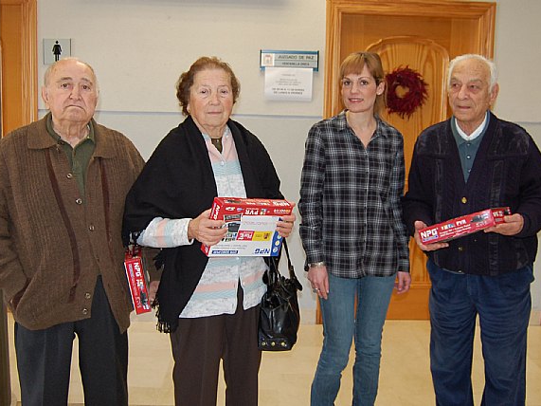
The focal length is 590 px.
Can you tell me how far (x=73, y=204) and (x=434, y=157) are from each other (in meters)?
1.41

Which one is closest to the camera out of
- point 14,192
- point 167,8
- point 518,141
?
point 14,192

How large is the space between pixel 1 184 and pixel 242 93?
7.86 feet

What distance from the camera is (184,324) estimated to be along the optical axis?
81.0 inches

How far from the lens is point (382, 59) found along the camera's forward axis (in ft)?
14.0

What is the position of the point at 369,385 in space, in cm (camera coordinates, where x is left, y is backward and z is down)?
(-42, -251, 77)

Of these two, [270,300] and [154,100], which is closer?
[270,300]

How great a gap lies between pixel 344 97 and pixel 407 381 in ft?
5.90

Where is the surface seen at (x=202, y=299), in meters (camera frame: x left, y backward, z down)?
(0.24, -2.04, 0.33)

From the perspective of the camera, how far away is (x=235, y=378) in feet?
7.08

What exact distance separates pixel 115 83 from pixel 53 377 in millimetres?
2499

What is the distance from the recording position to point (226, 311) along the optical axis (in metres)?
2.05

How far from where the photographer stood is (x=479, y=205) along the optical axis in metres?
2.31

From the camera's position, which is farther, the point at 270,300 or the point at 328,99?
the point at 328,99

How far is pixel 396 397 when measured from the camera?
125 inches

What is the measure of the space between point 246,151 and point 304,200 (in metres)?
0.38

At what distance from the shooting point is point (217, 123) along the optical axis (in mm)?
2094

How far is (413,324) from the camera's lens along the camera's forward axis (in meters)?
4.38

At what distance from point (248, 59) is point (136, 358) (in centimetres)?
211

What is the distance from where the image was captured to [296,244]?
13.9 feet

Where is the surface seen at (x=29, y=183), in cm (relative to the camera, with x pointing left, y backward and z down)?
(80, -195, -6)

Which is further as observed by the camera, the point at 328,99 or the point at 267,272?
the point at 328,99

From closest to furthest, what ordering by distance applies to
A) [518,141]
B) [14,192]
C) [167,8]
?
[14,192]
[518,141]
[167,8]
